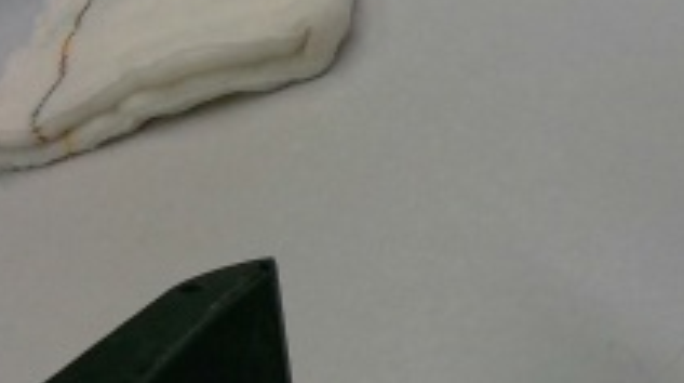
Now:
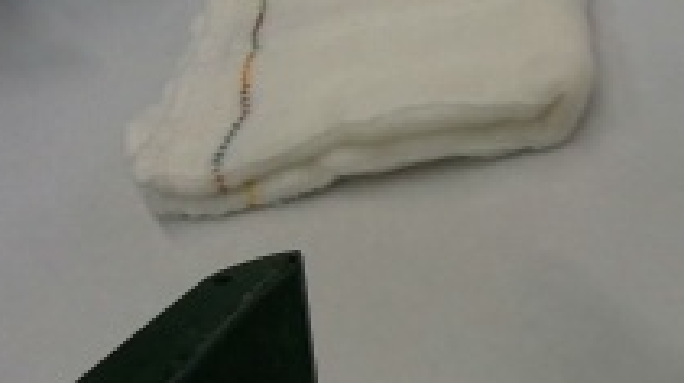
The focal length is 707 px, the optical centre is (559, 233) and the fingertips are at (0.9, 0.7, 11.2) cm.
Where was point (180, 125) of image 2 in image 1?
[7, 91]
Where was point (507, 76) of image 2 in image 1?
[264, 18]
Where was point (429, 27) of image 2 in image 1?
out of view
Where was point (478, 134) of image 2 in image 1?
[248, 70]
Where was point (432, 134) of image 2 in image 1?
[209, 73]
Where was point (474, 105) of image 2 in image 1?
[236, 43]
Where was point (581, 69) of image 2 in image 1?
[328, 9]
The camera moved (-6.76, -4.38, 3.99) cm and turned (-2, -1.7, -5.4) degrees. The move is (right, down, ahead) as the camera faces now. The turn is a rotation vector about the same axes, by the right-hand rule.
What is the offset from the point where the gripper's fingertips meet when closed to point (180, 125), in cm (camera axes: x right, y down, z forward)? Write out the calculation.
Match in image 1: (7, 91)
Lens distortion: small
With the camera's turn undone = (7, 91) rotated by (2, 1.7, 5.4) degrees = (52, 19)
Shift in x = 52 - 180 = -128 px
Pixels from centre = 52 - 559 = -507 px
Depth = (focal length · move right - pixels from centre · move ahead) / shift = (707 · (-6.76) - (-507) · 3.99) / (-128) = (-4779.32 - (-2022.93)) / (-128) = -2756.39 / (-128) = 21.5 cm
Right of the camera = (x - centre x) · depth / focal length = (180 - 559) · 21.5 / 707 = -11.5 cm
Down from the camera = (y - centre y) · depth / focal length = (125 - 233) · 21.5 / 707 = -3.3 cm
From the fingertips = (right, down, depth) - fingertips = (-11.5, -3.3, 21.5) - (0.9, 0.7, 11.2) = (-12.4, -4.0, 10.3) cm
Would closing now pinch that exact spot? no
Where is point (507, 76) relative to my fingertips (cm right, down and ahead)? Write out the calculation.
Match in image 1: (264, 18)
Lens distortion: small
With the camera's turn undone = (264, 18) rotated by (2, 1.7, 5.4) degrees = (308, -33)
Shift in x = 308 - 507 = -199 px
Pixels from centre = 308 - 559 = -251 px
Depth = (focal length · move right - pixels from centre · move ahead) / shift = (707 · (-6.76) - (-251) · 3.99) / (-199) = (-4779.32 - (-1001.49)) / (-199) = -3777.83 / (-199) = 19.0 cm
Right of the camera = (x - centre x) · depth / focal length = (507 - 559) · 19.0 / 707 = -1.4 cm
Down from the camera = (y - centre y) · depth / focal length = (76 - 233) · 19.0 / 707 = -4.2 cm
From the fingertips = (right, down, depth) - fingertips = (-1.4, -4.2, 19.0) - (0.9, 0.7, 11.2) = (-2.3, -4.9, 7.8) cm
Would closing now pinch that exact spot? no
